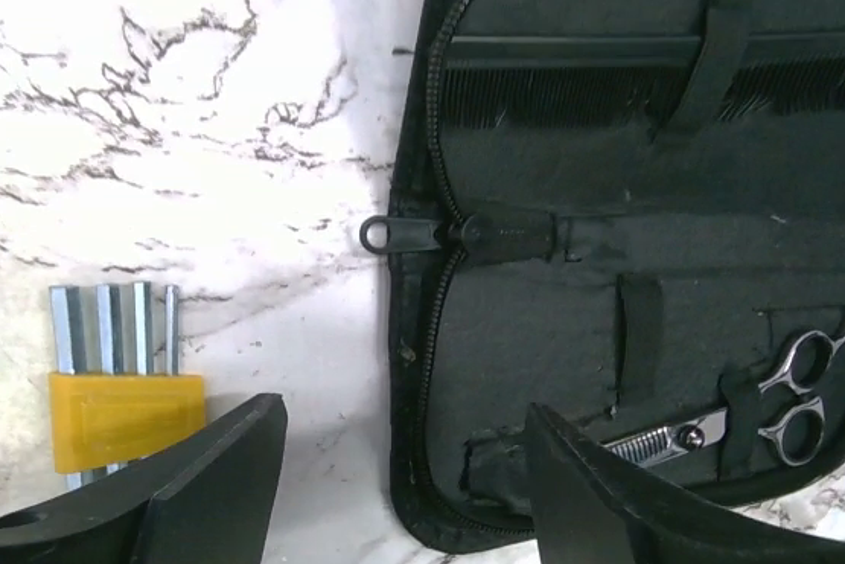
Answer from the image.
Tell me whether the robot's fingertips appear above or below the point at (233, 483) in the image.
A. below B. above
B
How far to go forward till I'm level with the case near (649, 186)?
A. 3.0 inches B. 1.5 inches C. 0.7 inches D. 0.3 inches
A
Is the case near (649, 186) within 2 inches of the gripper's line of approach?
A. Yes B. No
B
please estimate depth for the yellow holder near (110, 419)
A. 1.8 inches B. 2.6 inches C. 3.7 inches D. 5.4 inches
D
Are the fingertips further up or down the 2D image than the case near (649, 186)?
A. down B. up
A
